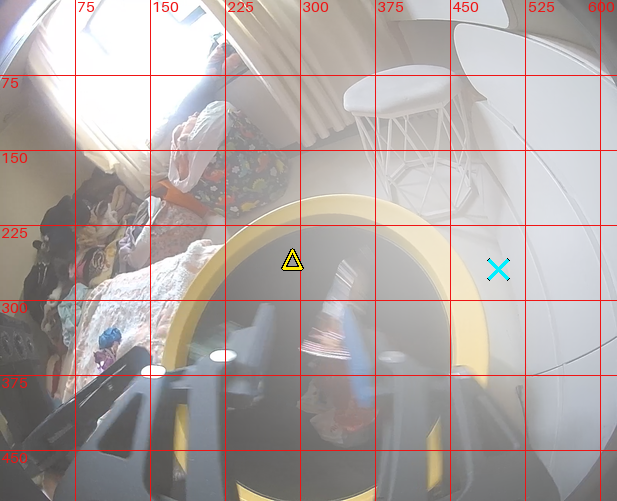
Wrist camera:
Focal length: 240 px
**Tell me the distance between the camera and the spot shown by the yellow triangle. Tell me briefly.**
It's 24.4 centimeters away.

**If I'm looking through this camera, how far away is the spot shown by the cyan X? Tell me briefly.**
Approximately 51.0 centimeters.

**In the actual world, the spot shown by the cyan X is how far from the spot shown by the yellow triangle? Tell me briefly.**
Best guess: 62.1 centimeters.

